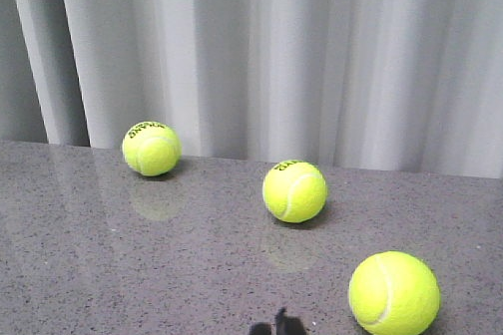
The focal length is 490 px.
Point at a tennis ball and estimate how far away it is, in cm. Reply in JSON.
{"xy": [394, 291], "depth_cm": 35.2}
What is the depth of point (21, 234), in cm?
50.0
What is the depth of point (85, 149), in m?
0.69
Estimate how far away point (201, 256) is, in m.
0.47
